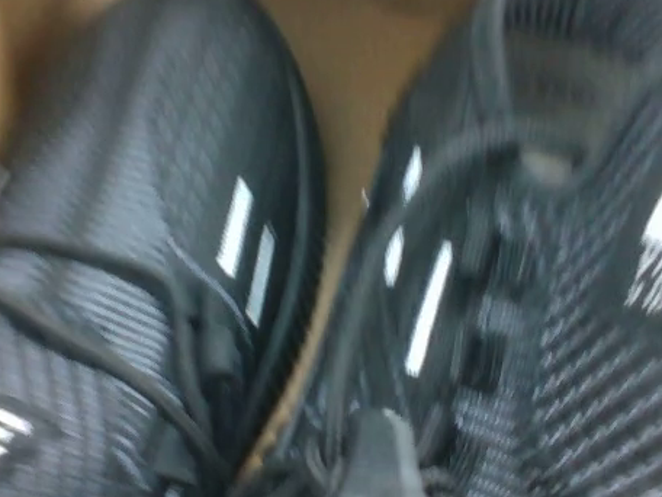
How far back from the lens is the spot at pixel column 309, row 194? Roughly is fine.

I'd estimate 10in.

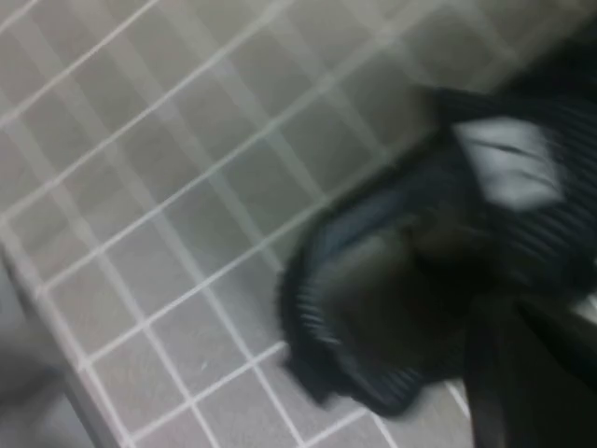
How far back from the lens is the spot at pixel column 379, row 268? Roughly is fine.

I'd estimate 10in.

